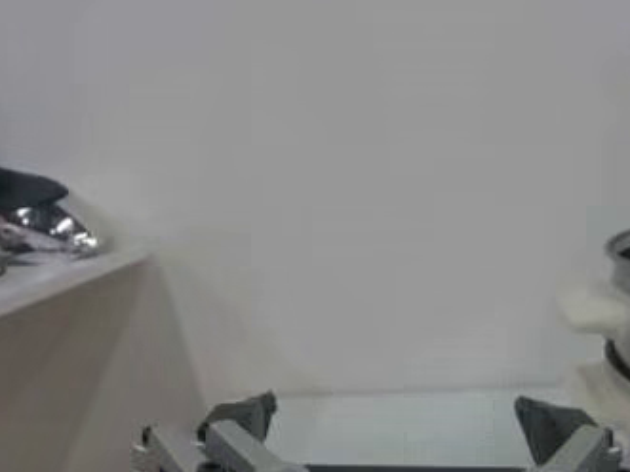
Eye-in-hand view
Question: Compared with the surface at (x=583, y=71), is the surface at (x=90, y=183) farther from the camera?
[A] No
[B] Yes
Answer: [B] Yes

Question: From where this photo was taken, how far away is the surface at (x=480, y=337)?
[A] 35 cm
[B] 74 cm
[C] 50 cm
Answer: [B] 74 cm

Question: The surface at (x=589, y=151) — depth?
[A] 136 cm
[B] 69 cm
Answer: [B] 69 cm

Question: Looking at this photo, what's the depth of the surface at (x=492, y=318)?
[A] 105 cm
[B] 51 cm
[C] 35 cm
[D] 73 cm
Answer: [D] 73 cm

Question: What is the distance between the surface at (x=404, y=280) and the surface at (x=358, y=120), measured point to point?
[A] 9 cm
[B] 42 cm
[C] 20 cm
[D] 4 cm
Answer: [C] 20 cm

